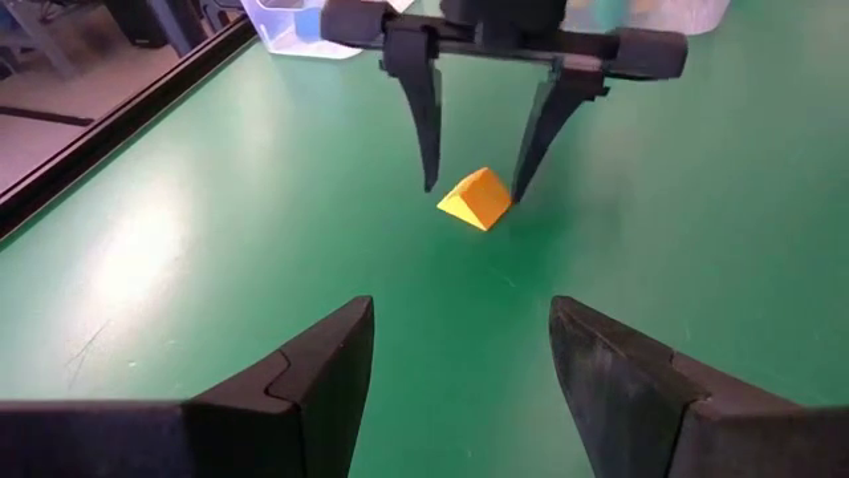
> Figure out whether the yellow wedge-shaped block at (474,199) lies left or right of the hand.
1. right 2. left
1
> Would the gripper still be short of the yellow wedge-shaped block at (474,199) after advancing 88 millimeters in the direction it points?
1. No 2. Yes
2
